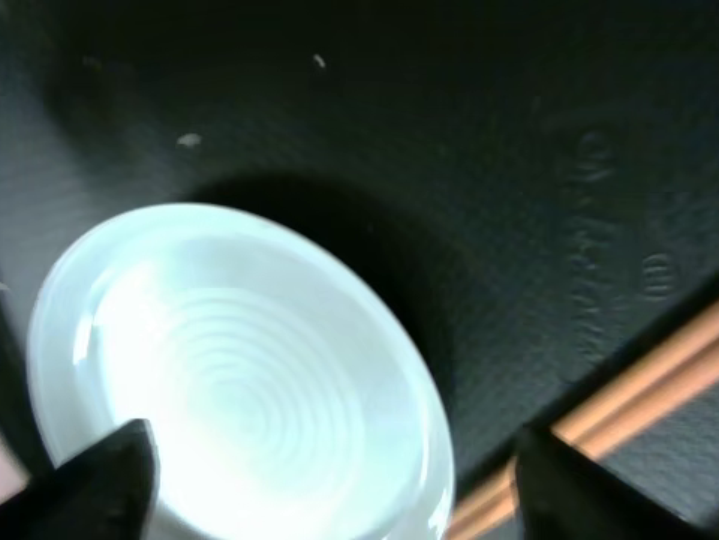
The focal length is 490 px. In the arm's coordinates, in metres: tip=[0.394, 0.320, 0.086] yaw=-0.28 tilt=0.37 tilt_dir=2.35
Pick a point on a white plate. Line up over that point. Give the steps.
White plate: pixel (208, 330)
Spot straight below the gripper: (407, 304)
Offset right in the picture ≈ -0.083 m
Offset up in the picture ≈ -0.021 m
Picture right, in the arm's axes = (cos(yaw), sin(yaw)) = (cos(-0.28), sin(-0.28)) = (0.961, -0.276)
Picture up, in the arm's axes = (-sin(yaw), cos(yaw)) = (0.276, 0.961)
Move = offset right · picture right + offset up · picture up = -0.083 · (0.961, -0.276) + (-0.021) · (0.276, 0.961) = (-0.086, 0.003) m
New position = tip + move = (0.394, 0.320) + (-0.086, 0.003) = (0.308, 0.323) m
Distance to move = √((-0.086)² + 0.003²) = 0.086 m
Lined up already (within 0.02 m)? 0.086 ≥ 0.02, so no
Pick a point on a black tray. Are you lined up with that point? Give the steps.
Black tray: pixel (535, 155)
Spot straight below the gripper: (407, 304)
Offset right in the picture ≈ 0.039 m
Offset up in the picture ≈ 0.054 m
Picture right, in the arm's axes = (cos(yaw), sin(yaw)) = (cos(-0.28), sin(-0.28)) = (0.961, -0.276)
Picture up, in the arm's axes = (-sin(yaw), cos(yaw)) = (0.276, 0.961)
Move = offset right · picture right + offset up · picture up = 0.039 · (0.961, -0.276) + 0.054 · (0.276, 0.961) = (0.052, 0.041) m
New position = tip + move = (0.394, 0.320) + (0.052, 0.041) = (0.446, 0.361) m
Distance to move = √(0.052² + 0.041²) = 0.066 m
Lined up (within 0.02 m)? 0.066 ≥ 0.02, so no
